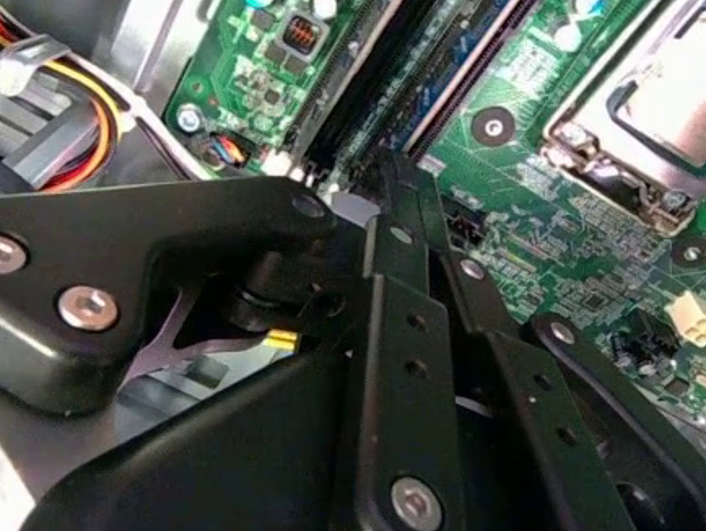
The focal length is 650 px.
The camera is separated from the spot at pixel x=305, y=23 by 15.7 centimeters.
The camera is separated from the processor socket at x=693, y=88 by 16.2 centimeters.
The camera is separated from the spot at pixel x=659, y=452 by 10.2 centimeters.
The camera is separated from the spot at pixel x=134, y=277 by 8.2 centimeters.
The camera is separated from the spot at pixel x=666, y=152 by 17.3 centimeters.
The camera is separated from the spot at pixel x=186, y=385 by 25.6 centimeters.
